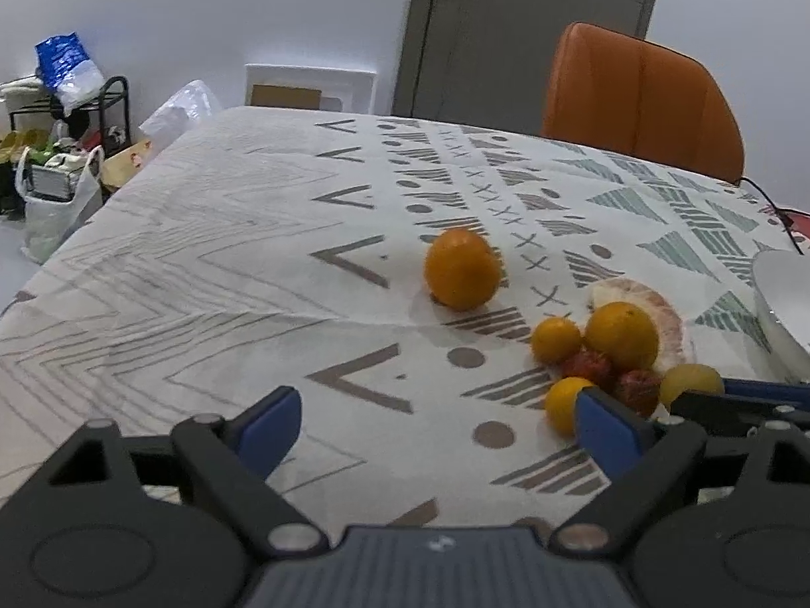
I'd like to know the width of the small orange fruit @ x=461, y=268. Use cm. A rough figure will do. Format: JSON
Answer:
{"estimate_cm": 4}
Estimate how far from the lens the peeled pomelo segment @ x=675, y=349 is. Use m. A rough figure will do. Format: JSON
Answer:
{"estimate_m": 0.24}
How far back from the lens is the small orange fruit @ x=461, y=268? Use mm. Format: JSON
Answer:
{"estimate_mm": 244}
